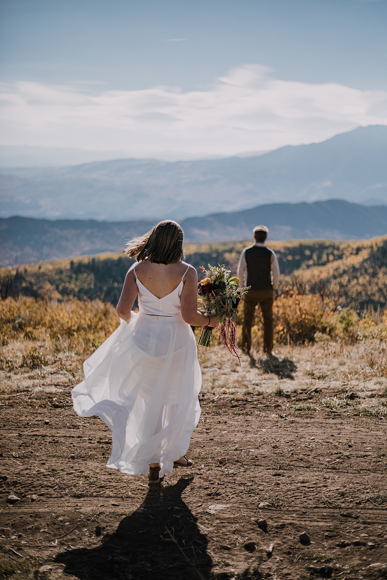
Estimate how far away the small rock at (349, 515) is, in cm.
275.0
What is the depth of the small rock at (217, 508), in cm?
290.6
